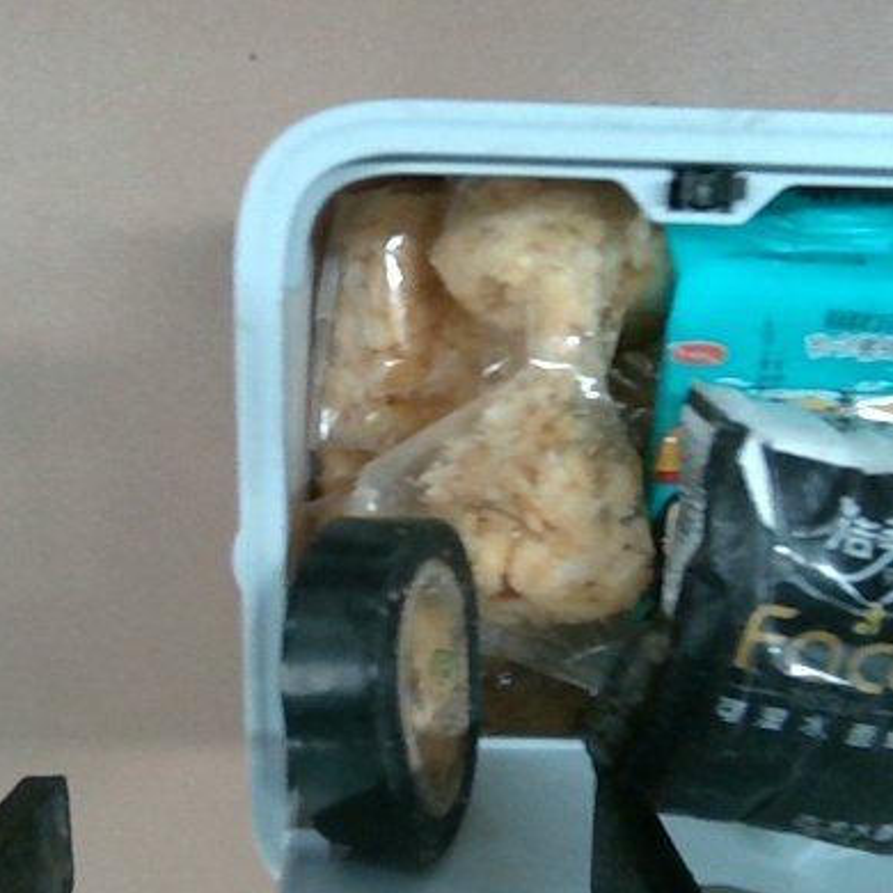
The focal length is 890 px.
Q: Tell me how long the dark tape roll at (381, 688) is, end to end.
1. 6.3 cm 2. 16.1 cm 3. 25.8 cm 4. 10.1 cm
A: 1
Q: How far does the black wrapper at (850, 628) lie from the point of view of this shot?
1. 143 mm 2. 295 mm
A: 1
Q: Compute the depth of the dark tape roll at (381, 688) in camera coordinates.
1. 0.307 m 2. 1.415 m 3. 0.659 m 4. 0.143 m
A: 4
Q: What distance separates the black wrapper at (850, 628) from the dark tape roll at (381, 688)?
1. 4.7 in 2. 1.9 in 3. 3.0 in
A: 3
